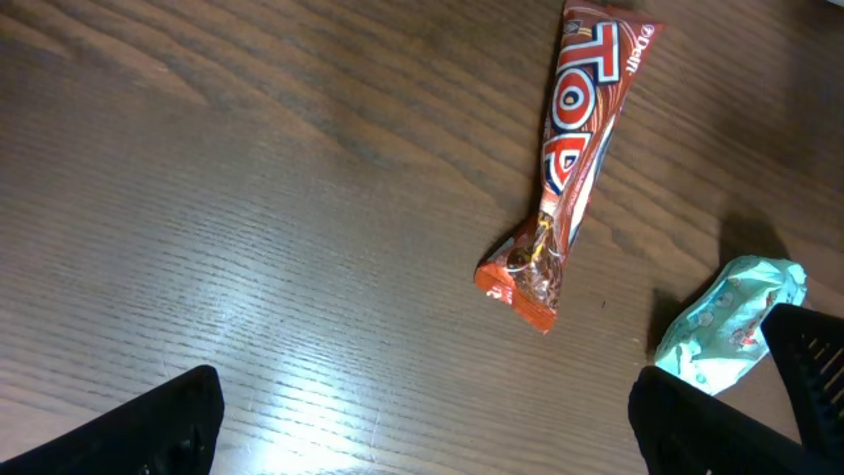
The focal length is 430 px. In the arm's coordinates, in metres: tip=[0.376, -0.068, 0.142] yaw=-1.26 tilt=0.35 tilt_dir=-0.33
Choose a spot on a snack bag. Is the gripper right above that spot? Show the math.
Snack bag: pixel (608, 38)
Spot straight below the gripper: (365, 251)
Offset right in the image ≈ 0.121 m
Offset up in the image ≈ 0.112 m
Image right, in the arm's axes = (cos(yaw), sin(yaw)) = (cos(-1.26), sin(-1.26)) = (0.306, -0.952)
Image up, in the arm's axes = (-sin(yaw), cos(yaw)) = (0.952, 0.306)
Move = offset right × image right + offset up × image up = 0.121 × (0.306, -0.952) + 0.112 × (0.952, 0.306) = (0.144, -0.081) m
New position = tip + move = (0.376, -0.068) + (0.144, -0.081) = (0.520, -0.149) m
Distance to move = √(0.144² + (-0.081)²) = 0.165 m
Lined up (within 0.02 m)? 0.165 ≥ 0.02, so no
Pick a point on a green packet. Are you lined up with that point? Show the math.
Green packet: pixel (714, 345)
Spot straight below the gripper: (365, 251)
Offset right in the image ≈ 0.207 m
Offset up in the image ≈ -0.058 m
Image right, in the arm's axes = (cos(yaw), sin(yaw)) = (cos(-1.26), sin(-1.26)) = (0.306, -0.952)
Image up, in the arm's axes = (-sin(yaw), cos(yaw)) = (0.952, 0.306)
Move = offset right × image right + offset up × image up = 0.207 × (0.306, -0.952) + (-0.058) × (0.952, 0.306) = (0.008, -0.215) m
New position = tip + move = (0.376, -0.068) + (0.008, -0.215) = (0.384, -0.283) m
Distance to move = √(0.008² + (-0.215)²) = 0.215 m
Lined up (within 0.02 m)? 0.215 ≥ 0.02, so no
